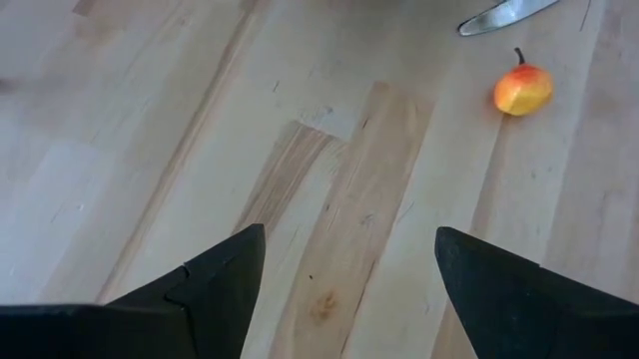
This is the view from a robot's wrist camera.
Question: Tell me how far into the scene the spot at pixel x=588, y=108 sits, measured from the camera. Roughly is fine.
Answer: From the lens, the spot at pixel x=588, y=108 is about 21 cm away.

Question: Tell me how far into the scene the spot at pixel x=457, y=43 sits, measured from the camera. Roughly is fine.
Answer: From the lens, the spot at pixel x=457, y=43 is about 22 cm away.

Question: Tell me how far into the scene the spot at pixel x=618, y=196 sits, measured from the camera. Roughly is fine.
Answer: From the lens, the spot at pixel x=618, y=196 is about 20 cm away.

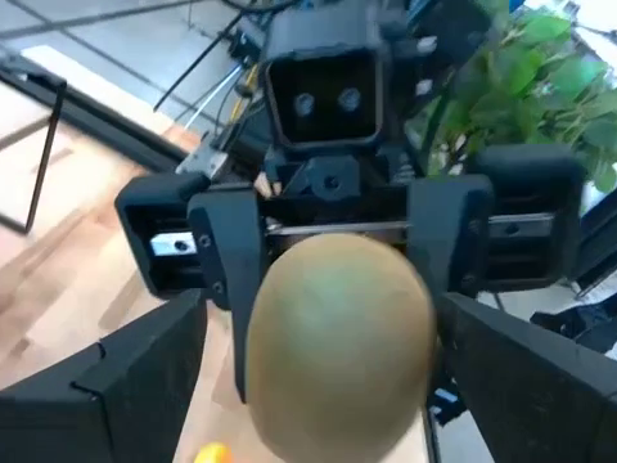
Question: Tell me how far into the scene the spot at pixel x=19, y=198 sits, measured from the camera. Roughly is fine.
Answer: From the lens, the spot at pixel x=19, y=198 is about 44 cm away.

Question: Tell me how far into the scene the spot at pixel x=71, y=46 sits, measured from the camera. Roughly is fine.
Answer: From the lens, the spot at pixel x=71, y=46 is about 245 cm away.

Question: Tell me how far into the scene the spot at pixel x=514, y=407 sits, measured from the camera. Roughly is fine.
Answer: From the lens, the spot at pixel x=514, y=407 is about 8 cm away.

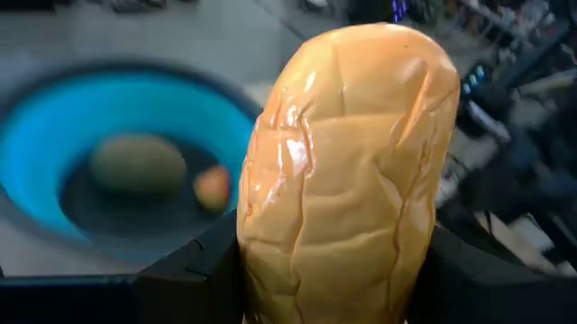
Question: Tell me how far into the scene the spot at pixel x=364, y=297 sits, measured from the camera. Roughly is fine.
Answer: From the lens, the spot at pixel x=364, y=297 is about 7 cm away.

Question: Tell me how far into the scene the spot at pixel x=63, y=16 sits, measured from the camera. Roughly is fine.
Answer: From the lens, the spot at pixel x=63, y=16 is about 204 cm away.

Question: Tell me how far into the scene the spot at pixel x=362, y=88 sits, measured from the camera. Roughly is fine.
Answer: From the lens, the spot at pixel x=362, y=88 is about 6 cm away.

